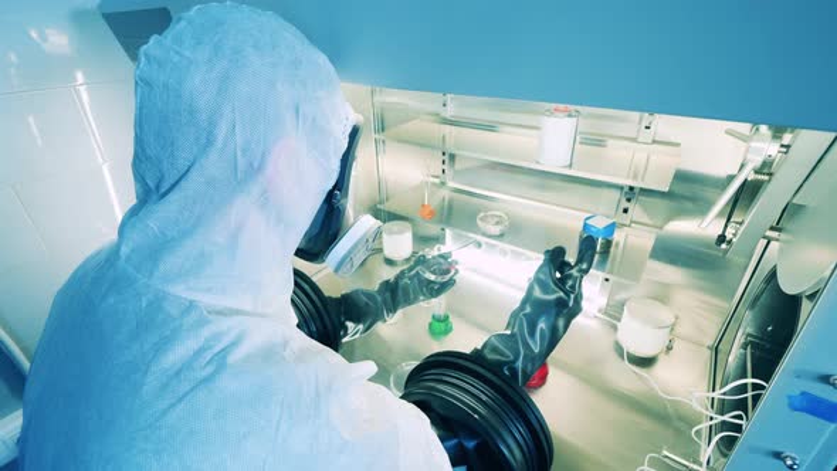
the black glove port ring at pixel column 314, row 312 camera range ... 0.964 m.
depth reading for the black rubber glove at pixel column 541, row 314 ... 0.860 m.
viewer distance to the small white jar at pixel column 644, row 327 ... 0.996 m.
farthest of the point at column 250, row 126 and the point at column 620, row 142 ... The point at column 620, row 142.
